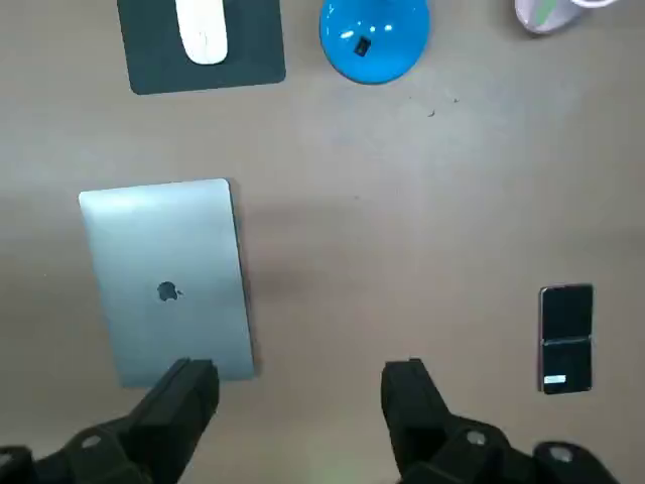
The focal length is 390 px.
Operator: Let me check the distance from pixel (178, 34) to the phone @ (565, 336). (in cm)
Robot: 68.3cm
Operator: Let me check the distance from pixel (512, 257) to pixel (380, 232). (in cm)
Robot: 19.2cm
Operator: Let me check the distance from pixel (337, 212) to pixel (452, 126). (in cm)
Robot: 19.1cm
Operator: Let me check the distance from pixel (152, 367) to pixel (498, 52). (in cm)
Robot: 65.7cm
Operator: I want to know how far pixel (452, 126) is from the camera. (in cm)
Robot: 51.7cm
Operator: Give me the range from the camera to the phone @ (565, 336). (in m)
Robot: 0.570m
